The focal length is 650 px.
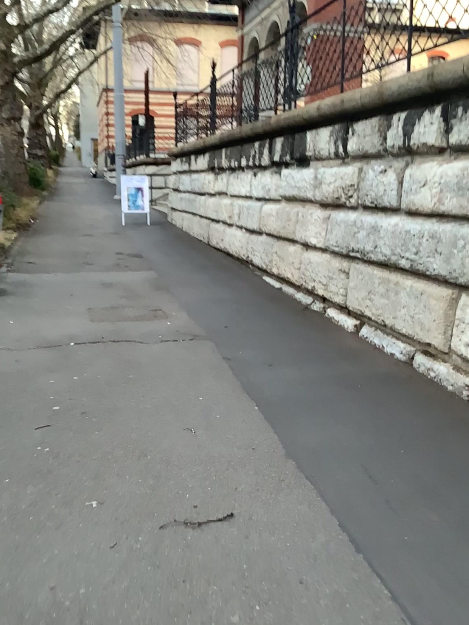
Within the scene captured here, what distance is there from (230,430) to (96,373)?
1.30 meters

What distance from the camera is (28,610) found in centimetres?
220

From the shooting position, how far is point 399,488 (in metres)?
3.03

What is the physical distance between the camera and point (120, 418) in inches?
149

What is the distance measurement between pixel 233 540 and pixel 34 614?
0.80 metres

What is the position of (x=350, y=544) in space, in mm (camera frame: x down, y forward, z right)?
(908, 2611, 451)

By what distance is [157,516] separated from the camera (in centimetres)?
279

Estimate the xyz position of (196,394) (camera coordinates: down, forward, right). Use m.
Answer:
(0.53, 4.21, -0.24)

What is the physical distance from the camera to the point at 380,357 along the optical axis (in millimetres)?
5040

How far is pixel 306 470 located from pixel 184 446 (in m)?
0.67

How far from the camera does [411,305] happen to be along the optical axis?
488 centimetres

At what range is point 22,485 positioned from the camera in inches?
119

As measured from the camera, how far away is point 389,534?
2675mm

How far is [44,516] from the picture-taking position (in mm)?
2775

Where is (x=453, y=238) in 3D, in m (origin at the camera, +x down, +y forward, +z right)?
(-0.50, 4.40, 1.47)
